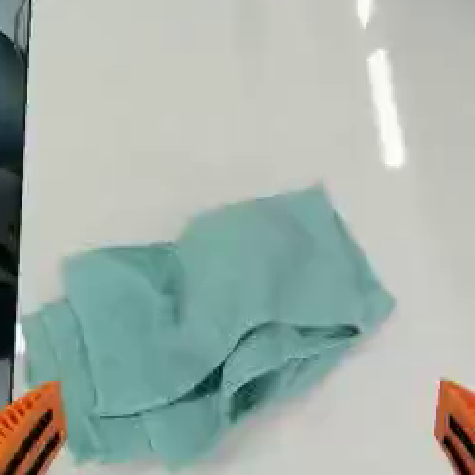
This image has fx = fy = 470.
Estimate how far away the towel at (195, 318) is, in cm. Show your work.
Real size ≈ 13.4 cm
Endpoints: (149, 245), (254, 410)
Apparent size = √((254 − 149)² + (410 − 245)²) = 196 px
Depth = focal length × real size / apparent size = 470 × 13.4 / 196 = 32.1 cm
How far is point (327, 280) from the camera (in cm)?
32.2
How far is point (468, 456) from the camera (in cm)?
15.4
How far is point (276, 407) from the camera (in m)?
0.315
